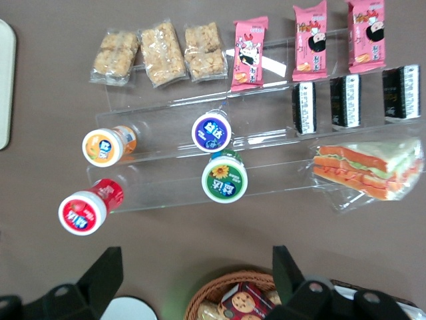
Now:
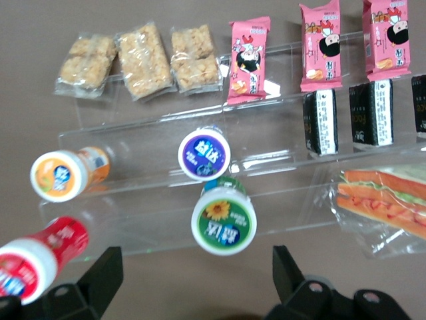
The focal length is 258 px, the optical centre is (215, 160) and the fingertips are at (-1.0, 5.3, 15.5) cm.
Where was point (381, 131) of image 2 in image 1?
[350, 115]
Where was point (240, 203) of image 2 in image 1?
[236, 167]
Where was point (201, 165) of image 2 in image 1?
[209, 140]
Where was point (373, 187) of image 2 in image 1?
[337, 158]
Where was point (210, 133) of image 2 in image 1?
[216, 116]
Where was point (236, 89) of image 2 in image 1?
[238, 79]
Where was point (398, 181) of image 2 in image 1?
[352, 153]
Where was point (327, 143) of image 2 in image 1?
[307, 124]
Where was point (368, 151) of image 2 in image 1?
[340, 131]
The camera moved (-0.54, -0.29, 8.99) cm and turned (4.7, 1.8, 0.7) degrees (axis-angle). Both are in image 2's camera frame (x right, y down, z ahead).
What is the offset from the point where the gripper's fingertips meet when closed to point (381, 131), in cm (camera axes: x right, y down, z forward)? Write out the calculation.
Match in image 1: (350, 115)
Lens distortion: small
Corrected for the turn = (350, 115) rotated by (-4.7, -1.8, -0.7) degrees = (338, 136)
Parallax in x = 338 - 381 = -43 px
Pixels from centre = 338 - 215 = 123 px
Depth = (focal length * move right - pixels from centre * move ahead) / parallax = (258 * (-0.54) - 123 * 8.99) / (-43) = (-139.32 - 1105.77) / (-43) = -1245.09 / (-43) = 29.0 cm
Right of the camera: about 18.9 cm
Down from the camera: about -3.4 cm
From the fingertips = (right, down, depth) - fingertips = (18.9, -3.4, 29.0) - (-1.0, 5.3, 15.5) = (19.9, -8.7, 13.5) cm
Between the fingers? no
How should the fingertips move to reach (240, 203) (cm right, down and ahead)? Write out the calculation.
Match in image 1: (236, 167)
Lens distortion: small
Corrected for the turn = (236, 167) rotated by (-4.7, -1.8, -0.7) degrees = (228, 188)
Parallax in y = 188 - 203 = -15 px
Pixels from centre = 188 - 160 = 28 px
Depth = (focal length * move down - pixels from centre * move ahead) / parallax = (258 * (-0.29) - 28 * 8.99) / (-15) = (-74.82 - 251.72) / (-15) = -326.54 / (-15) = 21.8 cm
Right of the camera = (x - centre x) * depth / focal length = (240 - 215) * 21.8 / 258 = 2.1 cm
Down from the camera = (y - centre y) * depth / focal length = (203 - 160) * 21.8 / 258 = 3.6 cm
From the fingertips = (right, down, depth) - fingertips = (2.1, 3.6, 21.8) - (-1.0, 5.3, 15.5) = (3.1, -1.7, 6.3) cm
Between the fingers? no
